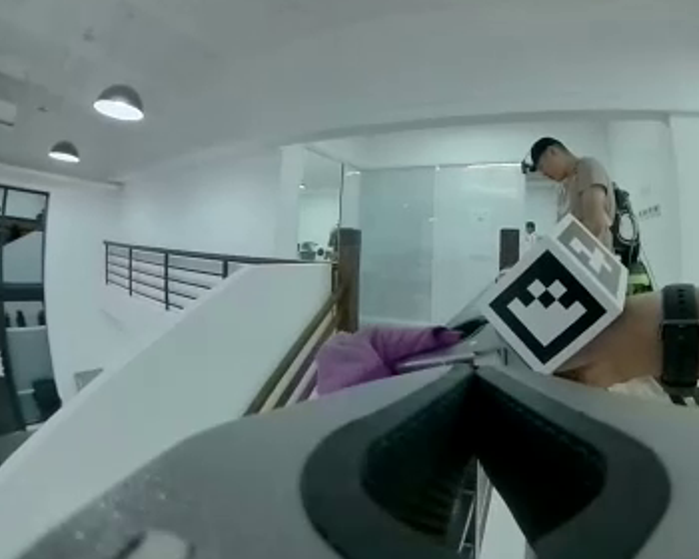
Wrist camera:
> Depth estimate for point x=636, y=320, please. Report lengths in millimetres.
The camera is 140 millimetres from point x=636, y=320.
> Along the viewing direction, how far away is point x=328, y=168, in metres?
Maybe 4.255 metres.
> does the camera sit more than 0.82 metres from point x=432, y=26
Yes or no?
Yes
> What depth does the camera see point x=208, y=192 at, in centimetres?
The camera is 400.7 centimetres from point x=208, y=192.
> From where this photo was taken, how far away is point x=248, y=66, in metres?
The depth is 3.137 metres.
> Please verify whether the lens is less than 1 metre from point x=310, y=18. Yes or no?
No
